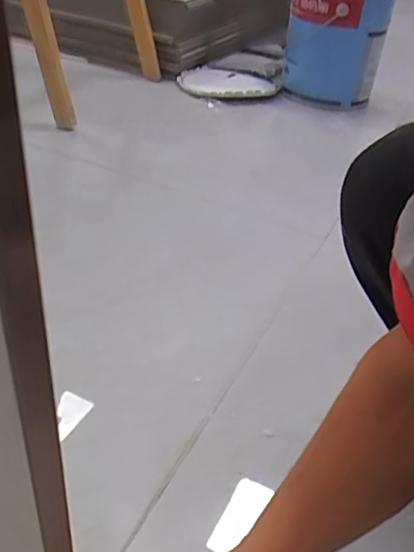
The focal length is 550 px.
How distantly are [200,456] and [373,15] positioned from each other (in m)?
1.40

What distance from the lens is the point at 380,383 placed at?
380mm

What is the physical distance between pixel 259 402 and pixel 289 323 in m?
0.17

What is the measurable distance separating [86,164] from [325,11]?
0.81 m

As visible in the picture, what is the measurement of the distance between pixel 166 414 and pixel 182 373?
0.251ft

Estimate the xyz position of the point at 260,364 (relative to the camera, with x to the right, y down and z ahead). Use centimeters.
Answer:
(7.4, 12.2, 76.6)

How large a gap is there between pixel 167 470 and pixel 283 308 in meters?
0.34

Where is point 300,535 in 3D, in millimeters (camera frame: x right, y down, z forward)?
(67, 185, 395)

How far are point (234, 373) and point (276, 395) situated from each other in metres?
0.07

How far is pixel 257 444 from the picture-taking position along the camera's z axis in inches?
25.43

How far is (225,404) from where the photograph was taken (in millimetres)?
702

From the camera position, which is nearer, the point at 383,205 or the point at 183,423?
the point at 383,205

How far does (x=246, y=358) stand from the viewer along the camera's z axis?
2.531 ft

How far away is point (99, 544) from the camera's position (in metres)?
0.56

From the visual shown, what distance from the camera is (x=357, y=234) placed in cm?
48.8

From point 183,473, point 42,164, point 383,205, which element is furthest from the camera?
point 42,164

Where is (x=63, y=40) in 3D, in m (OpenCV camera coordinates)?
(-0.489, -0.801, 1.900)

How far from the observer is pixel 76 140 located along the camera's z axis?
1.39m

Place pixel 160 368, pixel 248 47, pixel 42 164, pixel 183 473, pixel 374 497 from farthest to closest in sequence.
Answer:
pixel 248 47 → pixel 42 164 → pixel 160 368 → pixel 183 473 → pixel 374 497

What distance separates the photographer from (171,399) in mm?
691

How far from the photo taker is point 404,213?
1.168 feet

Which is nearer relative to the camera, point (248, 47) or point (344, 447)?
point (344, 447)

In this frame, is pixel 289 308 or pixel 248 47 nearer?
pixel 289 308
